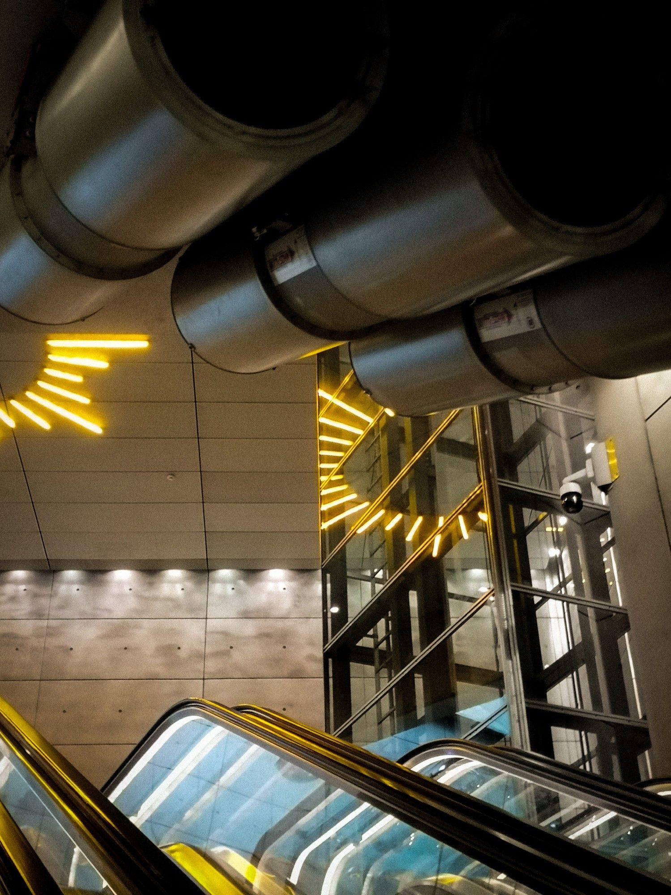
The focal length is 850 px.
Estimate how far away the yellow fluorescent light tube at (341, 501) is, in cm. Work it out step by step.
Opposite edges: (320, 508), (357, 494)
Real size ≈ 42.2 cm
Apparent size = √((357 - 320)² + (508 - 494)²) = 40 px
Depth = focal length × real size / apparent size = 850 × 42.2 / 40 = 896.8 cm
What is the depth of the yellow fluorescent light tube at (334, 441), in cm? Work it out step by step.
Opposite edges: (319, 437), (352, 443)
Real size ≈ 36.5 cm
Apparent size = √((352 - 319)² + (443 - 437)²) = 34 px
Depth = focal length × real size / apparent size = 850 × 36.5 / 34 = 912.5 cm
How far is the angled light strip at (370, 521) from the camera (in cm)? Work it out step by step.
Opposite edges: (357, 533), (385, 510)
Real size ≈ 34.9 cm
Apparent size = √((385 - 357)² + (533 - 510)²) = 36 px
Depth = focal length × real size / apparent size = 850 × 34.9 / 36 = 824.0 cm
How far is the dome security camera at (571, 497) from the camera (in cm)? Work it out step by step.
Opposite edges: (568, 481), (574, 514)
Real size ≈ 24.2 cm
Apparent size = √((574 - 568)² + (514 - 481)²) = 34 px
Depth = focal length × real size / apparent size = 850 × 24.2 / 34 = 605.0 cm
